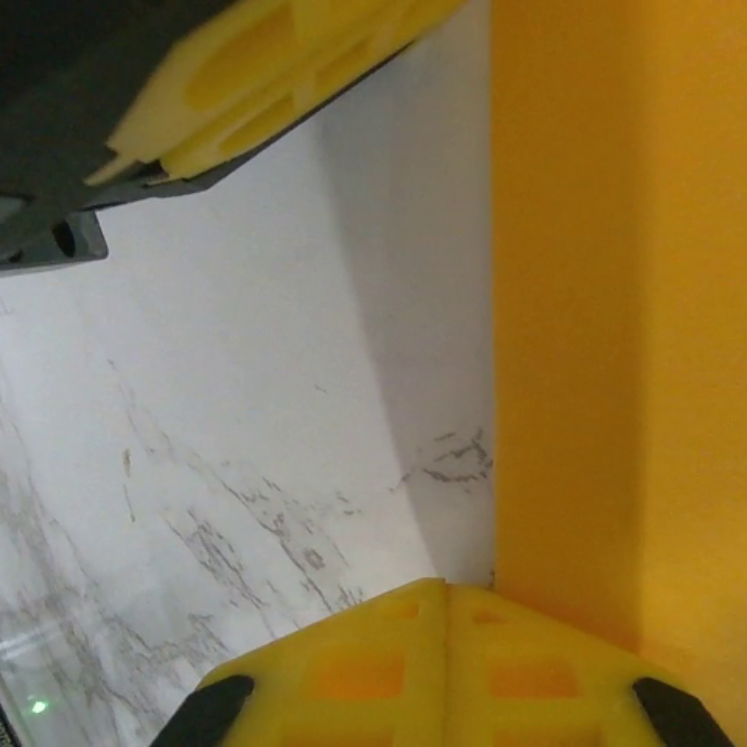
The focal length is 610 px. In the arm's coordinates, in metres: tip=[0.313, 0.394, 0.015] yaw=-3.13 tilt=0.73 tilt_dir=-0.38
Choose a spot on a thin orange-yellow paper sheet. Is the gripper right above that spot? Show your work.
Thin orange-yellow paper sheet: pixel (718, 175)
Going straight down, the gripper lands at: (456, 608)
Error right in the picture ~ 0.035 m
Error up in the picture ~ 0.061 m
Picture right, in the arm's axes = (cos(yaw), sin(yaw)) = (cos(-3.13), sin(-3.13)) = (-1.000, -0.012)
Picture up, in the arm's axes = (-sin(yaw), cos(yaw)) = (0.012, -1.000)
Move = error right * picture right + error up * picture up = 0.035 * (-1.000, -0.012) + 0.061 * (0.012, -1.000) = (-0.034, -0.061) m
Target = tip + move = (0.313, 0.394) + (-0.034, -0.061) = (0.279, 0.333) m
Length of the move = sqrt((-0.034)**2 + (-0.061)**2) = 0.070 m
Lined up (within 0.02 m)? 0.070 >= 0.02, so no
